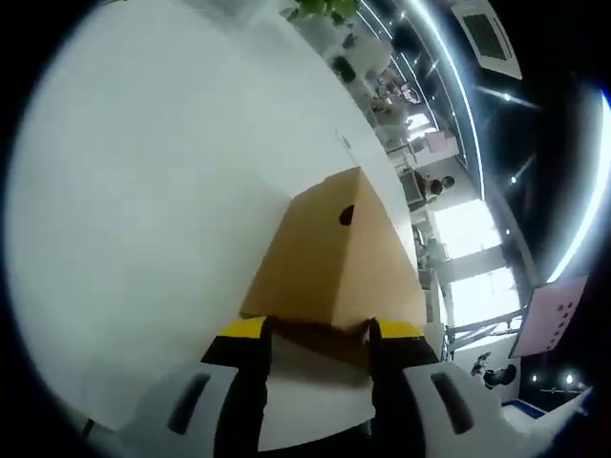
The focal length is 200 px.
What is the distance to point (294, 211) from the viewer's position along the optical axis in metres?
0.212

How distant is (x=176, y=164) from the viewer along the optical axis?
0.429 ft

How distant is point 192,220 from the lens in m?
0.137

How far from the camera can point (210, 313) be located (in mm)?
128

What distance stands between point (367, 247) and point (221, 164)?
0.497 feet

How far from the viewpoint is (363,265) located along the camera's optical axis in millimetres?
136

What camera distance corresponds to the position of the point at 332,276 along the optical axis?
0.115 meters

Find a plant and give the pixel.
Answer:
[329, 8]

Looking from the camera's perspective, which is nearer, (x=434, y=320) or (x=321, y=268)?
(x=321, y=268)

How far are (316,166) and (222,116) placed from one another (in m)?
0.175

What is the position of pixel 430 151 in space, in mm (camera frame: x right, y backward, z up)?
(2111, -3096, 1514)

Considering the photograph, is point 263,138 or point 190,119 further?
point 263,138

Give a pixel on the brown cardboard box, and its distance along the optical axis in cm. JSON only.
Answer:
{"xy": [325, 258], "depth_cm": 13.0}

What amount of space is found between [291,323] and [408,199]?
2824 millimetres

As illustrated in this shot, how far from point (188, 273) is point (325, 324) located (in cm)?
10.2

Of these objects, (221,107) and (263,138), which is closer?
(221,107)

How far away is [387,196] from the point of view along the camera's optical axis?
0.695 meters

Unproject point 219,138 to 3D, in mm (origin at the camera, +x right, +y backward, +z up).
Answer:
(-99, -173, 96)

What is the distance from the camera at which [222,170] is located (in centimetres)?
17.1

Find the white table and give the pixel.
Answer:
(143, 191)
